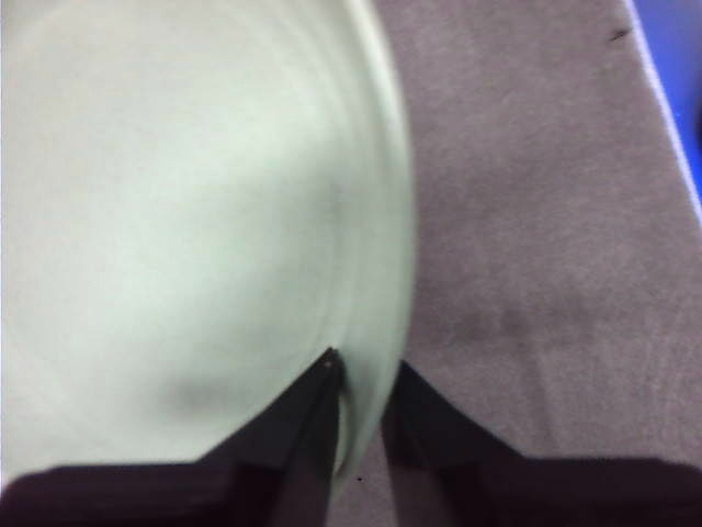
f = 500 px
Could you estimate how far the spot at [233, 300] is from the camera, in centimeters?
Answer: 16.2 cm
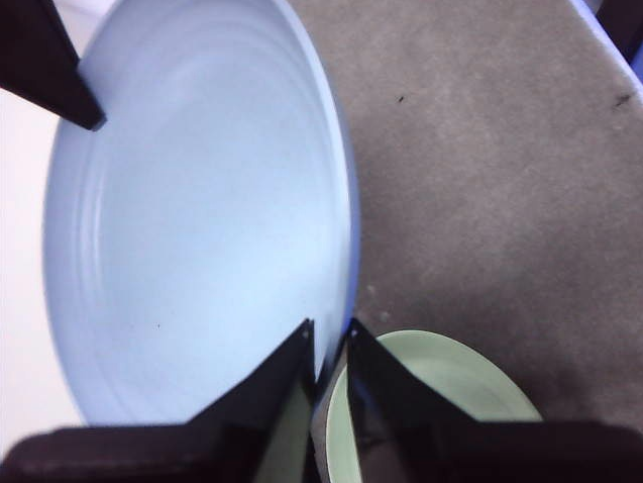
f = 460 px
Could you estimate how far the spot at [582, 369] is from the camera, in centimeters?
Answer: 26.2 cm
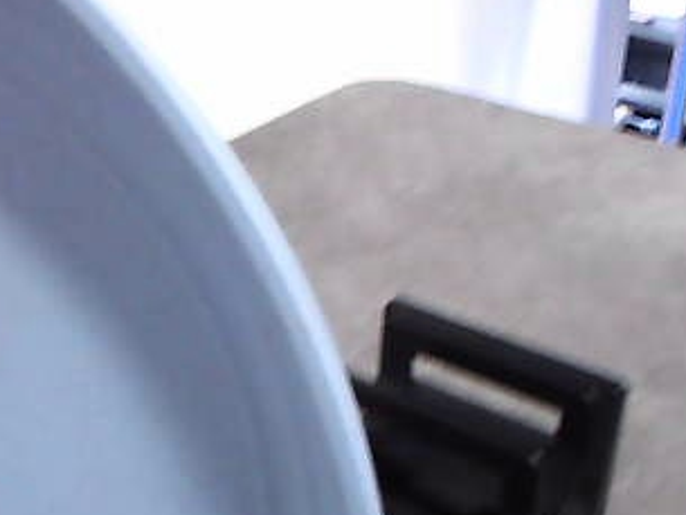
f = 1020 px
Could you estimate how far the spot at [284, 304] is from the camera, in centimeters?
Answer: 11.5 cm
